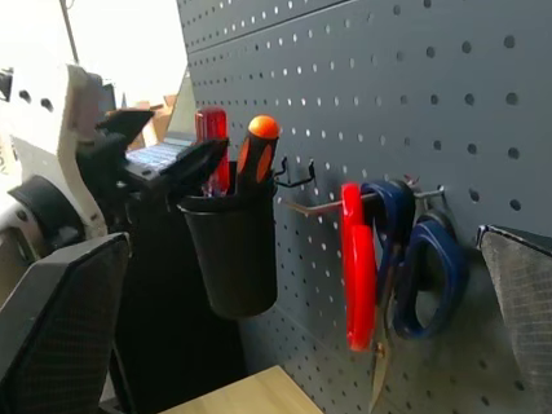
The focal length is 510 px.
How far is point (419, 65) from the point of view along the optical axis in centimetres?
26.5

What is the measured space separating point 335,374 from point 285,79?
0.899ft

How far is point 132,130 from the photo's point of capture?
343 millimetres

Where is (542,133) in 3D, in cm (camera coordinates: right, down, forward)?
(11.0, -3.0, 21.3)

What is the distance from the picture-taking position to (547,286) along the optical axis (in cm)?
8.4

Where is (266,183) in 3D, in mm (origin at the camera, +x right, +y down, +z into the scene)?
(-7, -18, 385)

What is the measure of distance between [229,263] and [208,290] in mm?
41

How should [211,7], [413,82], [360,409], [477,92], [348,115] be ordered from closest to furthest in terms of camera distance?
1. [477,92]
2. [413,82]
3. [348,115]
4. [360,409]
5. [211,7]

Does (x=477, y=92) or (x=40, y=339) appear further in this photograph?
(x=477, y=92)

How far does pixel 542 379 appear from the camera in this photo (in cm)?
8.6

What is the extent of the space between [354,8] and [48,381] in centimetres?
28.3

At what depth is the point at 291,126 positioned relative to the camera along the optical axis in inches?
16.55

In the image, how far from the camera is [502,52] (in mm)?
219

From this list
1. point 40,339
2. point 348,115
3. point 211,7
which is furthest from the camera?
point 211,7

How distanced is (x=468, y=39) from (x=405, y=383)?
244 millimetres

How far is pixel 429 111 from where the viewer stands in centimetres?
26.8

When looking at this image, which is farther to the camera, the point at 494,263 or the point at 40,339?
the point at 494,263

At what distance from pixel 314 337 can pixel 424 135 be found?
0.927ft

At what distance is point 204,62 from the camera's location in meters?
0.581

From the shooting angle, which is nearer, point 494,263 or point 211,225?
point 494,263

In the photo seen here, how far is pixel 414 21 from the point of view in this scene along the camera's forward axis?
0.852 ft

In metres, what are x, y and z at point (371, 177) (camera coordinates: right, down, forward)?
(0.062, -0.019, 0.333)

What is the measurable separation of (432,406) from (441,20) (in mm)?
245
